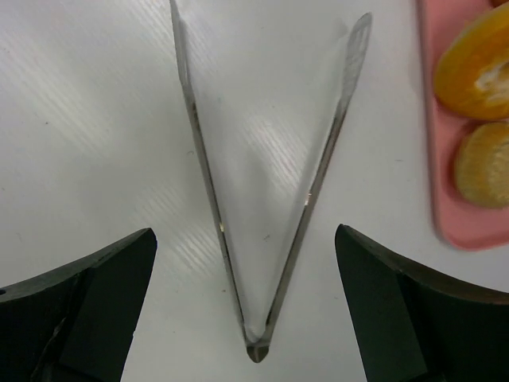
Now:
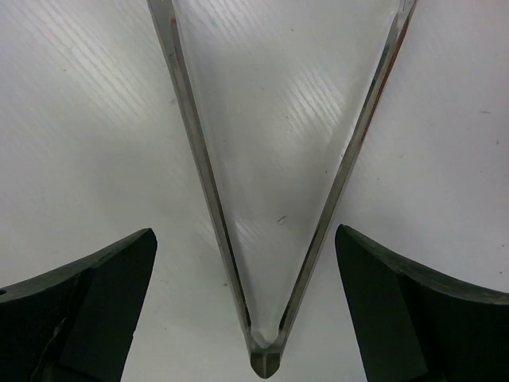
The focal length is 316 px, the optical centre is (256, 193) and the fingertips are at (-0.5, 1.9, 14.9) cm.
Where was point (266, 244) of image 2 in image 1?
[255, 256]
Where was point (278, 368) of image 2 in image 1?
[266, 355]
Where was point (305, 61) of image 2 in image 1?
[282, 127]
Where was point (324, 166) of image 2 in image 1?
[296, 198]
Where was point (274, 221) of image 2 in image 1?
[261, 238]
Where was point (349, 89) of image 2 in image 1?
[312, 145]
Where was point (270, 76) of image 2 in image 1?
[258, 136]
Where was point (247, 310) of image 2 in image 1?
[241, 310]
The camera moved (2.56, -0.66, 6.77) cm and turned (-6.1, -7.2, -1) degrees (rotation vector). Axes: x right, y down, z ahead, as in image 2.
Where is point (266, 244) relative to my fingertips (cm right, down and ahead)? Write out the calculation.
Same point in image 1: (255, 256)
Lens distortion: small
Without the rotation = (255, 256) rotated by (6.1, 7.2, 1) degrees = (294, 222)
Shift in x = 294 - 266 = 28 px
Pixels from centre = 294 - 256 = 38 px
Depth = (focal length * move right - pixels from centre * move ahead) / shift = (316 * 2.56 - 38 * 6.77) / 28 = (808.96 - 257.26) / 28 = 551.7 / 28 = 19.7 cm
Right of the camera = (x - centre x) * depth / focal length = (266 - 256) * 19.7 / 316 = 0.6 cm
Down from the camera = (y - centre y) * depth / focal length = (244 - 193) * 19.7 / 316 = 3.2 cm
From the fingertips = (right, down, depth) - fingertips = (0.6, 3.2, 19.7) - (-0.5, 1.9, 14.9) = (1.1, 1.3, 4.8) cm
If I closed now, would that point be between the fingertips? no
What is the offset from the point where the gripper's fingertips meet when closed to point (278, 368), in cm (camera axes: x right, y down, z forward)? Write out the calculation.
Same point in image 1: (266, 355)
Lens distortion: small
Without the rotation = (266, 355) rotated by (6.1, 7.2, 1) degrees = (302, 317)
Shift in y = 317 - 368 = -51 px
Pixels from centre = 317 - 193 = 124 px
Depth = (focal length * move down - pixels from centre * move ahead) / shift = (316 * (-0.66) - 124 * 6.77) / (-51) = (-208.56 - 839.48) / (-51) = -1048.04 / (-51) = 20.5 cm
Right of the camera = (x - centre x) * depth / focal length = (278 - 256) * 20.5 / 316 = 1.4 cm
Down from the camera = (y - centre y) * depth / focal length = (368 - 193) * 20.5 / 316 = 11.4 cm
From the fingertips = (right, down, depth) - fingertips = (1.4, 11.4, 20.5) - (-0.5, 1.9, 14.9) = (1.9, 9.5, 5.6) cm
If I closed now, would that point be between the fingertips? no
